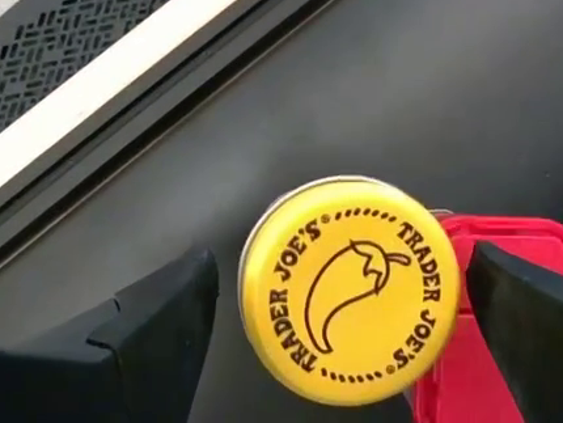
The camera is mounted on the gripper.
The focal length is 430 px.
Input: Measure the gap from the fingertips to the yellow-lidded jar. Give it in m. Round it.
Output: 0.02 metres
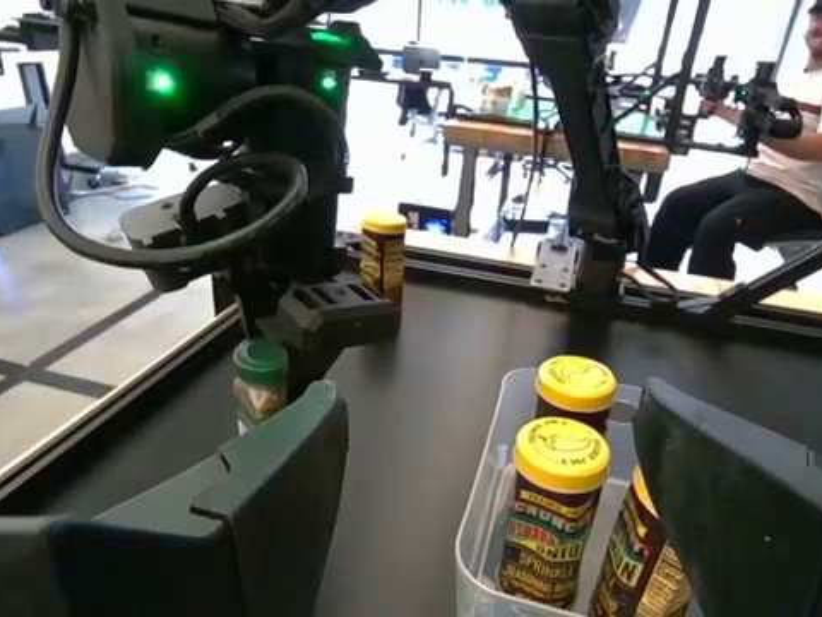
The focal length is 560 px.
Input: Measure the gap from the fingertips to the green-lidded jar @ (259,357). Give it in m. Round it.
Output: 0.27 metres
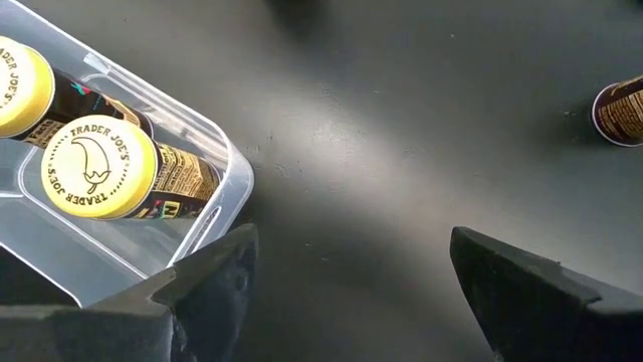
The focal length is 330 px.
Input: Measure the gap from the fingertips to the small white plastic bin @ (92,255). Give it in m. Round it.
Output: 0.24 metres
